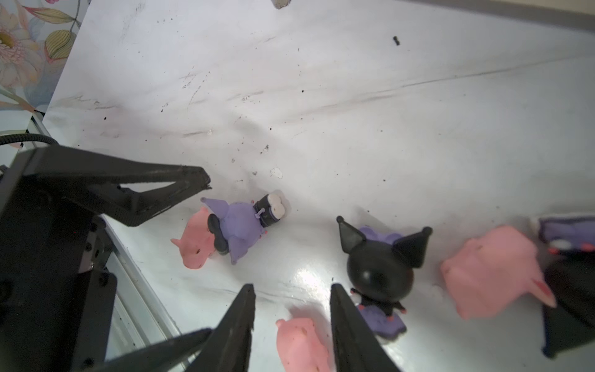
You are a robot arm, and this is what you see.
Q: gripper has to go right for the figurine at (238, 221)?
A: no
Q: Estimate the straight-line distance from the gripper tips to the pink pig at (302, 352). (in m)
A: My estimate: 0.071m.
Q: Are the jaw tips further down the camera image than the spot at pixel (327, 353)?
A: No.
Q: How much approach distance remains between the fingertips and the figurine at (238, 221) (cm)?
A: Approx. 6.6cm.
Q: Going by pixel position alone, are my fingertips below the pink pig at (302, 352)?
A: No.
